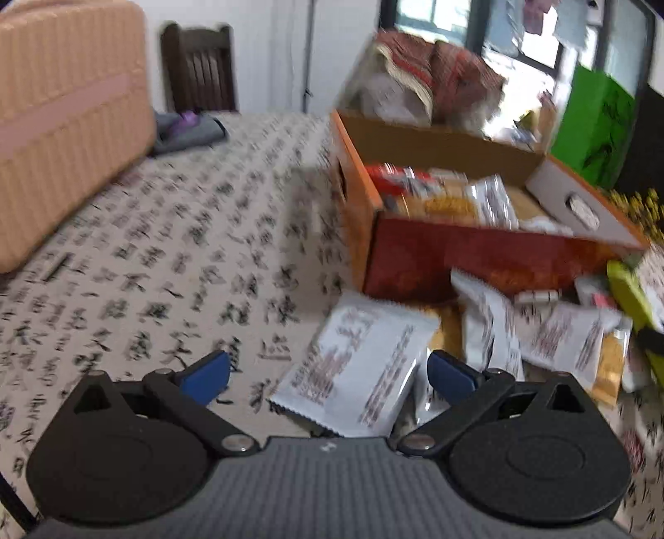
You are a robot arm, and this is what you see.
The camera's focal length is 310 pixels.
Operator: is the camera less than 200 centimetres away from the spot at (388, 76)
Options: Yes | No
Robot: Yes
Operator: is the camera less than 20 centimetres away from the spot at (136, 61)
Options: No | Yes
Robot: No
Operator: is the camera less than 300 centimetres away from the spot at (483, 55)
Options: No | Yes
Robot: Yes
